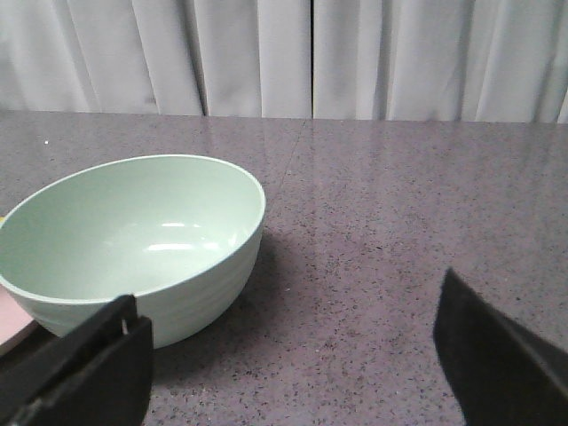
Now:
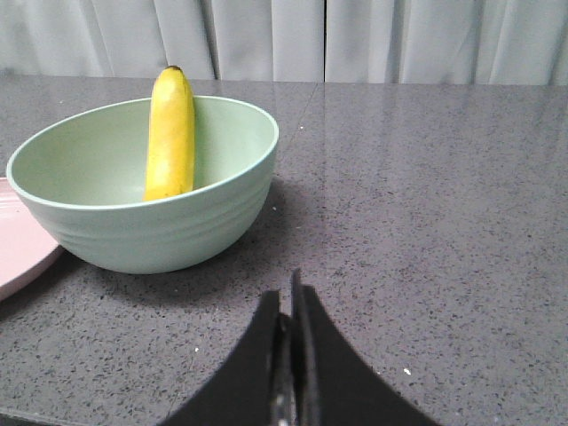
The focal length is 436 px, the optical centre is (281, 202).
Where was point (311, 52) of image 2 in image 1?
[299, 90]
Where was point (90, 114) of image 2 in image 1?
[75, 178]
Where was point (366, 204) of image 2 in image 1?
[355, 261]
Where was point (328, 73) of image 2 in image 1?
[316, 108]
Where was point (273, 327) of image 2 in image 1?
on the gripper
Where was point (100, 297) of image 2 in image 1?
hidden
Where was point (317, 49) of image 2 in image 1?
[304, 86]
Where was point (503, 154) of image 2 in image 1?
[490, 203]
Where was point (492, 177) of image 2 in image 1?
[479, 229]
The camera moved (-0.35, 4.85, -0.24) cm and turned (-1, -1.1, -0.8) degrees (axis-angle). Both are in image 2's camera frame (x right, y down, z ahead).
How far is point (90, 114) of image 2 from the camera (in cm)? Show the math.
In image 1: (75, 178)
Lens distortion: small
Corrected for the turn = (75, 178) rotated by (1, 1.1, 0.8) degrees = (85, 168)
Parallax in y = 168 - 114 = 54 px
Pixels from centre = 168 - 202 = -34 px
Depth = (focal length * move down - pixels from centre * move ahead) / parallax = (436 * 4.85 - (-34) * (-0.24)) / 54 = (2114.6 - 8.16) / 54 = 2106.44 / 54 = 39.0 cm
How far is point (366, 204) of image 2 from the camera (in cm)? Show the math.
In image 1: (355, 261)
Lens distortion: small
Corrected for the turn = (355, 261) rotated by (1, 1.1, 0.8) degrees = (363, 255)
Parallax in y = 255 - 204 = 51 px
Pixels from centre = 255 - 202 = 53 px
Depth = (focal length * move down - pixels from centre * move ahead) / parallax = (436 * 4.85 - 53 * (-0.24)) / 51 = (2114.6 - (-12.72)) / 51 = 2127.32 / 51 = 41.7 cm
